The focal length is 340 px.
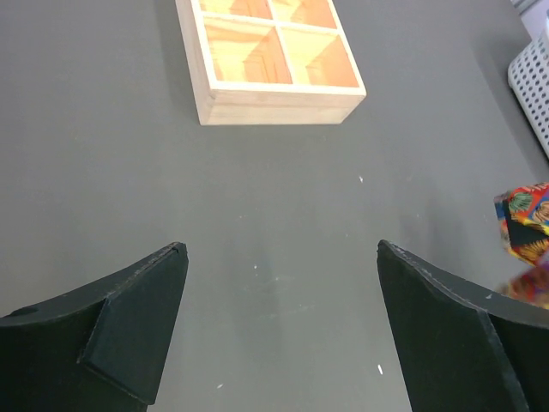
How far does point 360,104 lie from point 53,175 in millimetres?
329

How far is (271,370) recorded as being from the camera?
0.27 metres

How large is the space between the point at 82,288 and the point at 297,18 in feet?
1.25

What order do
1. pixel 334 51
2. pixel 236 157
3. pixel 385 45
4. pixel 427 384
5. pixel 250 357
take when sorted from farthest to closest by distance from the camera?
pixel 385 45, pixel 334 51, pixel 236 157, pixel 250 357, pixel 427 384

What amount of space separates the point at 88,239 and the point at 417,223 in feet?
1.05

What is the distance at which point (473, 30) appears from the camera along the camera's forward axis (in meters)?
0.58

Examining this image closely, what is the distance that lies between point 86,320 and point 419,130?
43.9 cm

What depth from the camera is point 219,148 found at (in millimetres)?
318

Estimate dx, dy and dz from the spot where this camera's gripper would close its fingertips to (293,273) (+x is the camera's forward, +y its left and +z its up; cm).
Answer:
(15.1, -1.8, -4.0)

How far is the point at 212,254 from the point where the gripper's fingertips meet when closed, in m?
0.14

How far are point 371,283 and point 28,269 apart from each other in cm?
28.2

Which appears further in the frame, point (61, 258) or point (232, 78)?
point (232, 78)

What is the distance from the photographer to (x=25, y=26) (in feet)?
0.98

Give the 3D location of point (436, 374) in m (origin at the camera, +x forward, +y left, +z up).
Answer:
(0.092, -0.046, -0.046)

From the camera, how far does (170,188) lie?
288mm

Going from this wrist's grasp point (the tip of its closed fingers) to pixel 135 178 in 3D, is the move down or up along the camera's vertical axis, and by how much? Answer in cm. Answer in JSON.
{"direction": "up", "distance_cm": 4.4}

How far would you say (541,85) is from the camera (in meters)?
0.49

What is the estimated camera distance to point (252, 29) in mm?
325

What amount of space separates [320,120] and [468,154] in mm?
230

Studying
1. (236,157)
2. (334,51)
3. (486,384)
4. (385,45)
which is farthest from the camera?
(385,45)

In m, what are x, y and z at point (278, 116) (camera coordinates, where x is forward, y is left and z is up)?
(0.336, -0.006, 0.091)

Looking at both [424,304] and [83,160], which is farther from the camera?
[83,160]

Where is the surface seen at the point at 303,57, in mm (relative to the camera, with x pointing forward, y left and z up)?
(365, -33, 163)

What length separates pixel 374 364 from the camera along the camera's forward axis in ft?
0.97

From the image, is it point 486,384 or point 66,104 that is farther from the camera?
point 66,104

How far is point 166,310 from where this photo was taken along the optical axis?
127mm

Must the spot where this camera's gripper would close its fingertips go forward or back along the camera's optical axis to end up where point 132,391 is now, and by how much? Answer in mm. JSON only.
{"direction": "back", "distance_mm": 50}
